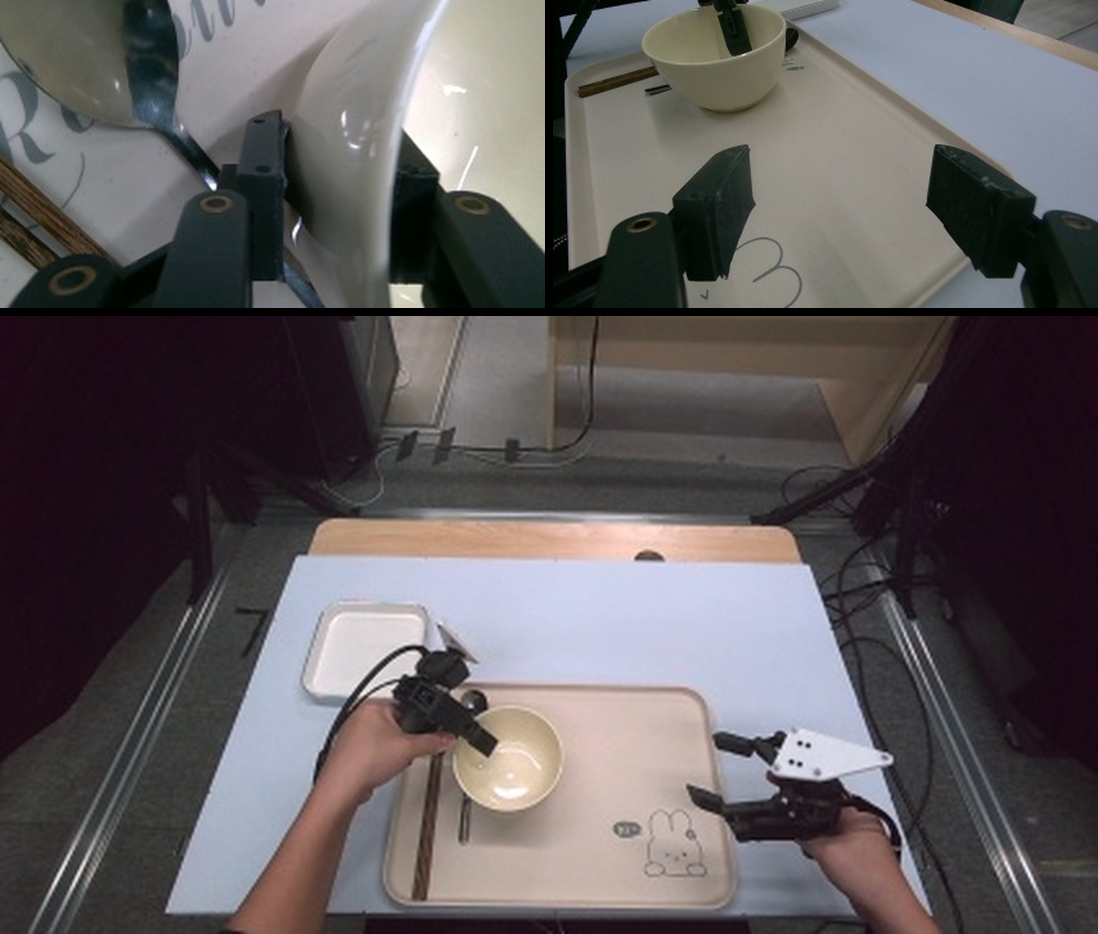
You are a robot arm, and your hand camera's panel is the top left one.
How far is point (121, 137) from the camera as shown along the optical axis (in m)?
0.100

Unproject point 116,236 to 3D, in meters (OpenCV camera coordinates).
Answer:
(-0.040, 0.021, 0.103)

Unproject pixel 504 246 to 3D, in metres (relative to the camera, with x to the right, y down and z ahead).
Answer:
(0.037, 0.015, 0.063)

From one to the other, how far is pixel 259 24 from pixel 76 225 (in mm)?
73

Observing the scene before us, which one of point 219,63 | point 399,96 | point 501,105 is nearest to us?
point 399,96

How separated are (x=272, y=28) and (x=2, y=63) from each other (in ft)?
0.228

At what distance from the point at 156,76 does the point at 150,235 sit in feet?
0.140

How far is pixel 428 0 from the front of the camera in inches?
2.28

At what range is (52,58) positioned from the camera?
8.0 cm

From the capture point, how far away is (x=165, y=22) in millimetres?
95

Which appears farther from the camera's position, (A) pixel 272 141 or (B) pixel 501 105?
(B) pixel 501 105

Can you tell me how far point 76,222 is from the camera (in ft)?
0.321

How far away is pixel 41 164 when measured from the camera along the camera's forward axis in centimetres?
9.2

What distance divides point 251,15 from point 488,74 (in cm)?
8.6

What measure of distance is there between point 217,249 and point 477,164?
0.118 metres

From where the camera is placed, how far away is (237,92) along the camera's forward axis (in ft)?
0.376

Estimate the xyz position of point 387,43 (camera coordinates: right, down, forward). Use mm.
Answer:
(19, -19, 65)

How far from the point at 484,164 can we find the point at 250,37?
0.098m

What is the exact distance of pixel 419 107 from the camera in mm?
141

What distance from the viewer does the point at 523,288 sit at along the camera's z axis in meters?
0.054

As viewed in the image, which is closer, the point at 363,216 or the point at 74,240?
the point at 363,216

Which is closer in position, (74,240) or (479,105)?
(74,240)

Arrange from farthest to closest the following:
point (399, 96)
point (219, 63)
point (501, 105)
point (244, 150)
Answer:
1. point (501, 105)
2. point (219, 63)
3. point (244, 150)
4. point (399, 96)
